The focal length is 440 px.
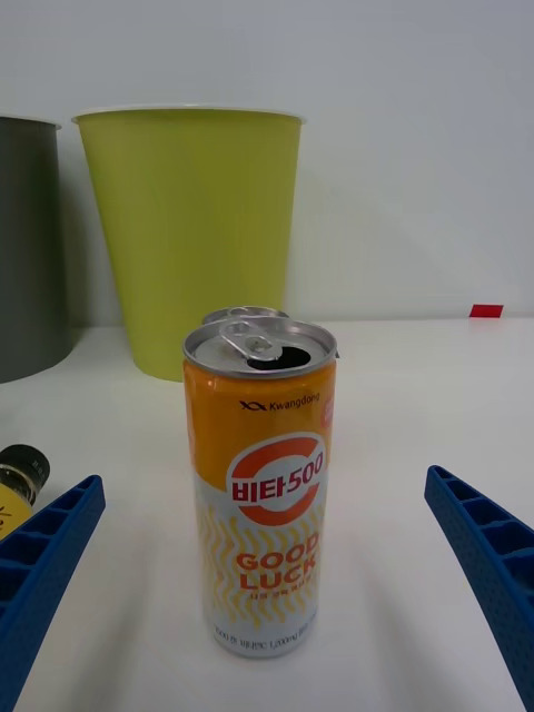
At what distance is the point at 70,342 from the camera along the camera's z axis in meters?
0.486

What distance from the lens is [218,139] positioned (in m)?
0.319

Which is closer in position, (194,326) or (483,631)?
(483,631)

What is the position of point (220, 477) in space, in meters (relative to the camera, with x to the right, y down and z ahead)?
(-0.014, 0.039, 0.141)

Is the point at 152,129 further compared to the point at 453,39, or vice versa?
the point at 453,39

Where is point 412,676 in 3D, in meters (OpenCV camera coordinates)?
(0.059, 0.129, 0.174)

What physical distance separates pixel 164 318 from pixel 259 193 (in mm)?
136

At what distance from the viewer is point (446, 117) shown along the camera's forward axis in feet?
1.613

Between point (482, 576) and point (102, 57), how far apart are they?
54.0 centimetres

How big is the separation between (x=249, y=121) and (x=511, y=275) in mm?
432

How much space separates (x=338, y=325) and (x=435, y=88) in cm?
28.7

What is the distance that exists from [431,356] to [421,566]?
292 mm

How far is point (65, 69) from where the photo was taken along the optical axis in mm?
443

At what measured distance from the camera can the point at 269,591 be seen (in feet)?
0.526

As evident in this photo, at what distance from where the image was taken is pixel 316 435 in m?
0.141

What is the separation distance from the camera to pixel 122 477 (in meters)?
0.286

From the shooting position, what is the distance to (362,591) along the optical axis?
21.0 centimetres

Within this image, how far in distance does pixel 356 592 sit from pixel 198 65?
0.496 m

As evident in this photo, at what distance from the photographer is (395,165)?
20.04 inches

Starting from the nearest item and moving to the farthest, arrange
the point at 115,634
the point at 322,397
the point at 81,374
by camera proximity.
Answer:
the point at 322,397, the point at 115,634, the point at 81,374

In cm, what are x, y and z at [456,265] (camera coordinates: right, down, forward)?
(25.0, -12.0, 56.7)

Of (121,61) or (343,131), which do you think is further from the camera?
(343,131)

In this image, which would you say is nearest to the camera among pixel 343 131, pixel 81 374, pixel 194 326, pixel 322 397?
pixel 322 397
